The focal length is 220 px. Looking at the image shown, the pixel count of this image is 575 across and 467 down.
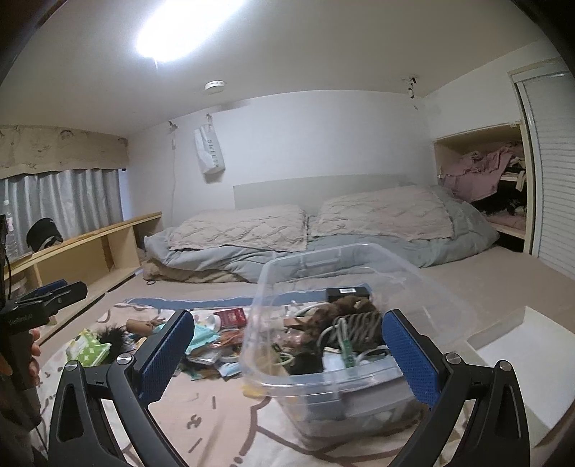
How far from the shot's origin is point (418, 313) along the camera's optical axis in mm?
297

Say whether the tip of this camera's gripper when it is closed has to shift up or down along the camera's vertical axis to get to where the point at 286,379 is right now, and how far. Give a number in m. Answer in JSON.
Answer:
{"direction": "down", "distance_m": 0.082}

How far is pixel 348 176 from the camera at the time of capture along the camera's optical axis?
1294 mm

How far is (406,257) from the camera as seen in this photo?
837 millimetres

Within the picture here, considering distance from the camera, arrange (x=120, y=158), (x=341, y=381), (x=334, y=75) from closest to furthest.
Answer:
(x=341, y=381)
(x=334, y=75)
(x=120, y=158)

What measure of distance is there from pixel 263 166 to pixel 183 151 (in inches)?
22.59

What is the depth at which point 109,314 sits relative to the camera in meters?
0.586

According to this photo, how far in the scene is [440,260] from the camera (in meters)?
0.781

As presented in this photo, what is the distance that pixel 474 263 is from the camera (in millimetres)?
697

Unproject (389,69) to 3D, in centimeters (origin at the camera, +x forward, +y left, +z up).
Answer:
(82.6, -54.1, 96.6)

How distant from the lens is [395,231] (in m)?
0.913

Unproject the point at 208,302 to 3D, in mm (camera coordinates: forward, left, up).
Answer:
(729, 286, -196)

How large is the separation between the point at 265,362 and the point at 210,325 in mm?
355

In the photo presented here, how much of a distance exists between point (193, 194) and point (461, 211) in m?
1.584

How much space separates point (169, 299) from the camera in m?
0.779

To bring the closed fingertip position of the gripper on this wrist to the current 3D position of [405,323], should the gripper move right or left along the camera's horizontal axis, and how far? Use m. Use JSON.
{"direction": "right", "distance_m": 0.054}

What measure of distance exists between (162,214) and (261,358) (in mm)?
1488

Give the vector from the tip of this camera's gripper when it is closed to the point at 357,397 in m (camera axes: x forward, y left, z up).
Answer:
(0.036, -0.062, -0.105)

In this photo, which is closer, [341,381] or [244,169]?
[341,381]

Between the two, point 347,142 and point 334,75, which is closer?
point 334,75

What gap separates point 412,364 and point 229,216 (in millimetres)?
1116

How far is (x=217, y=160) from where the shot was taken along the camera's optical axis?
1216 mm

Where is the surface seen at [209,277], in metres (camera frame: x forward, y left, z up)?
(0.956, 0.364, -0.140)

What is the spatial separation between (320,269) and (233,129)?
115.0 centimetres

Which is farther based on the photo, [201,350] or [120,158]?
[120,158]

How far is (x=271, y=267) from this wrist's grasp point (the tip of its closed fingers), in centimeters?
36.2

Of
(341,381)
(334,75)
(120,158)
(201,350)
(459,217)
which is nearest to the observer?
(341,381)
